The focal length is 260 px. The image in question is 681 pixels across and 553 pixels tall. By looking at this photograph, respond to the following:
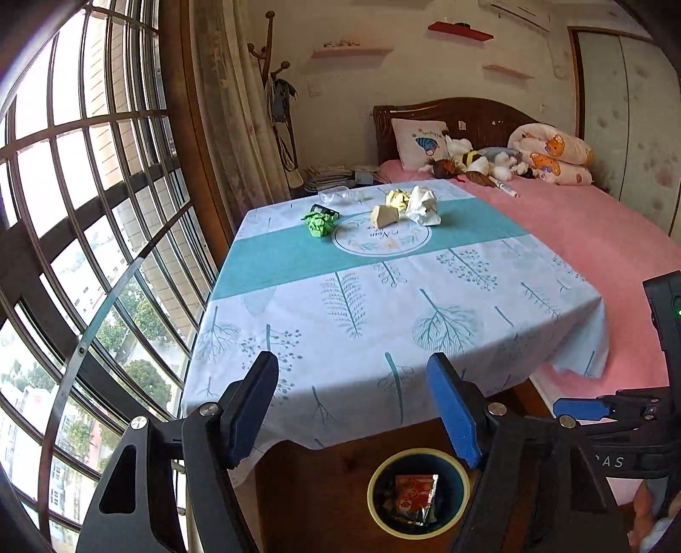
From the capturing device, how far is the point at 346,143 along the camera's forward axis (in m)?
1.571

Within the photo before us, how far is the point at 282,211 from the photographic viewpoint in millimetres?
687

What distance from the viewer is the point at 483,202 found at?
602mm

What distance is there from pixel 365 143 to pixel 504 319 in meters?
1.670

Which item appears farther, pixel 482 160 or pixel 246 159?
pixel 482 160

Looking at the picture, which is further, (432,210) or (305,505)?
(305,505)

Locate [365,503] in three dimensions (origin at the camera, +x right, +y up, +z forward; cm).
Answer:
(4.3, -65.3, 60.9)

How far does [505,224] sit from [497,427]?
55.0 cm

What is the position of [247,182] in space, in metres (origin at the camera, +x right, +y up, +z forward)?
(-0.467, 0.484, 1.039)

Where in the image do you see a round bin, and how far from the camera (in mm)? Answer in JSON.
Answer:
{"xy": [371, 494], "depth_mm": 439}

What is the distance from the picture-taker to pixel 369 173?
4.708ft

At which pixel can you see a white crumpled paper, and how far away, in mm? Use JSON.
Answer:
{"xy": [422, 206], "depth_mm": 495}

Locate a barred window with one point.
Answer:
(85, 213)

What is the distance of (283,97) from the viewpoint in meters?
1.005

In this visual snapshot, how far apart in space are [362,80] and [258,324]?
1.749 metres

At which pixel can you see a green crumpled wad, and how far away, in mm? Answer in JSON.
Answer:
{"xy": [319, 222], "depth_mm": 517}

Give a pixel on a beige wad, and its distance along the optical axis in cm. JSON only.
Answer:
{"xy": [384, 216], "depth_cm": 52.8}

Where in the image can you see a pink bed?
(596, 238)

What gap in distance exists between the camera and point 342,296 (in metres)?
0.365

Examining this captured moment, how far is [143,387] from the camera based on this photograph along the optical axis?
439mm

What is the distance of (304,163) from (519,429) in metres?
1.812

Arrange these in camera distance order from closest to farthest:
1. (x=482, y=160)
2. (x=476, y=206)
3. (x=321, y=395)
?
(x=321, y=395) → (x=476, y=206) → (x=482, y=160)

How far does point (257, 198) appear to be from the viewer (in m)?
1.107
